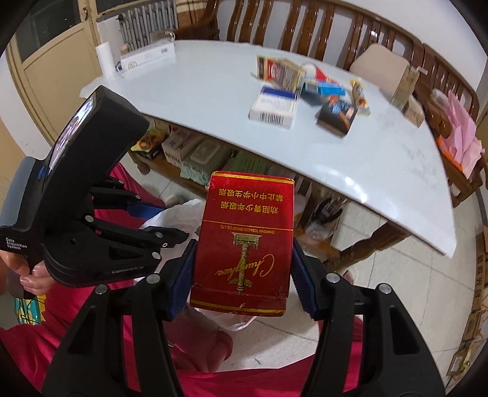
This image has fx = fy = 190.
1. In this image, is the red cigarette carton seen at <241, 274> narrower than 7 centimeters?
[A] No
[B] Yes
B
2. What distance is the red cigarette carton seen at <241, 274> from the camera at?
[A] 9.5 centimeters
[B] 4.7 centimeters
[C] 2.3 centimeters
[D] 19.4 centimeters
A
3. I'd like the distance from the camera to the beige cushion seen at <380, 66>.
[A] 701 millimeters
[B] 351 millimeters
A
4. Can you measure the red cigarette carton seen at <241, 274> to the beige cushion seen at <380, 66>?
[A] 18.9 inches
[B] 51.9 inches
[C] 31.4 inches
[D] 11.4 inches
B
